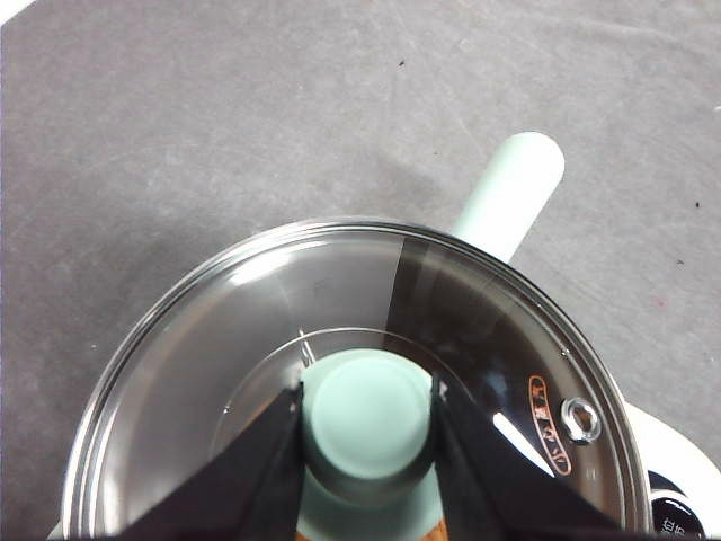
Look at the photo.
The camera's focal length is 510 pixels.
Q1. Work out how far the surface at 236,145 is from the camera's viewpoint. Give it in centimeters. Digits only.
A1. 36.8

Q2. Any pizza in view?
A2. No

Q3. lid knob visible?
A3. Yes

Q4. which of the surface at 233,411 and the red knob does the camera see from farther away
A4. Red knob not visible

